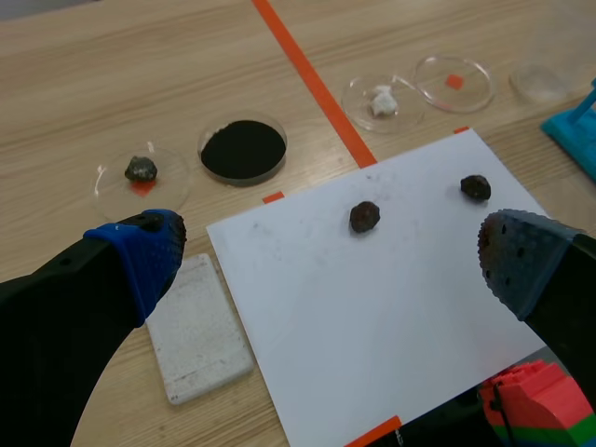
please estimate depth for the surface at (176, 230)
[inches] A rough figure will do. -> 4
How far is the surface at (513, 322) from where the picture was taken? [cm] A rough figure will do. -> 29
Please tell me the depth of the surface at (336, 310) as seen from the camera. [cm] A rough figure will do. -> 29
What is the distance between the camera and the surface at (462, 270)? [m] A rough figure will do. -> 0.31
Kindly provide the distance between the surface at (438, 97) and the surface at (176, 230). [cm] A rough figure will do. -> 39
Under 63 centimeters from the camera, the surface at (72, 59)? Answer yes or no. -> Yes.
